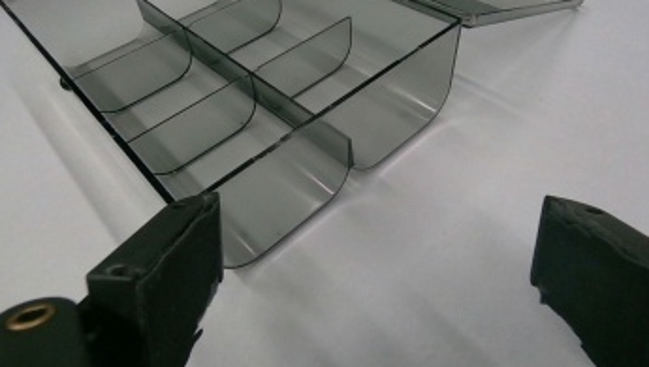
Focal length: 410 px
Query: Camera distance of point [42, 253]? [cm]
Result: Roughly 16.0 centimeters from the viewpoint.
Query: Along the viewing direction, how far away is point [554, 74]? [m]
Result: It's 0.196 meters away.
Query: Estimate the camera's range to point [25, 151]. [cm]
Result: Close to 20.1 centimeters.
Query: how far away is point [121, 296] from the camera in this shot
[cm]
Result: Roughly 6.0 centimeters.
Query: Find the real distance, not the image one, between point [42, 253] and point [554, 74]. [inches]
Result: approx 9.4 inches
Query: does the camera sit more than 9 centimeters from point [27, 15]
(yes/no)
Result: yes
